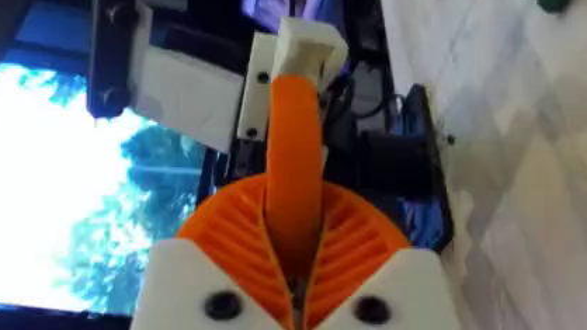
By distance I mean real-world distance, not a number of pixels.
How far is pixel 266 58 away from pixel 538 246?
209 mm

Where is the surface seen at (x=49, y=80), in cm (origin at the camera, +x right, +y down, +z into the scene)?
(-145.8, -50.5, 306.7)

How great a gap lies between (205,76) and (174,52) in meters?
0.036

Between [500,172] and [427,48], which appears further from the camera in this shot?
[427,48]

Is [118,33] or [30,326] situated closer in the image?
[118,33]

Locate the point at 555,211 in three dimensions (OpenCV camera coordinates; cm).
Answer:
(16.0, 2.8, 31.4)

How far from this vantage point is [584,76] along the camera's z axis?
1.012 feet

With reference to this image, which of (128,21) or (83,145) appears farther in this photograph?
(83,145)

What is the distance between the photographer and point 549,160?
1.078 feet

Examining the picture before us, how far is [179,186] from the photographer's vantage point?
9.635 ft

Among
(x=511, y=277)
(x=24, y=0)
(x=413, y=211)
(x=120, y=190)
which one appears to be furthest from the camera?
(x=24, y=0)

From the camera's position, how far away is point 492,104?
16.21 inches

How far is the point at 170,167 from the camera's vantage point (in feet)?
9.800

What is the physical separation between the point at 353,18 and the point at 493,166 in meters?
0.660

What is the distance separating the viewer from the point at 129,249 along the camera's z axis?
104.29 inches

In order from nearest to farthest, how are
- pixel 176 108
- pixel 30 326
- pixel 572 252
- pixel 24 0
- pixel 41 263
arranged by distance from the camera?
1. pixel 572 252
2. pixel 176 108
3. pixel 30 326
4. pixel 41 263
5. pixel 24 0

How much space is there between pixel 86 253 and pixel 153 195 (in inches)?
18.73

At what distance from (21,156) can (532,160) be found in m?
2.896

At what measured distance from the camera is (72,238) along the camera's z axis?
2.594 metres

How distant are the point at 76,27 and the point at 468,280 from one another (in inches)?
138.97

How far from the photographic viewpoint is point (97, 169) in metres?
2.852

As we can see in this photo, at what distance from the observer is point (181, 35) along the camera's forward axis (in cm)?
41.2

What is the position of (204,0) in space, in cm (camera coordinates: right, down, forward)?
(-34.2, -63.0, 197.2)
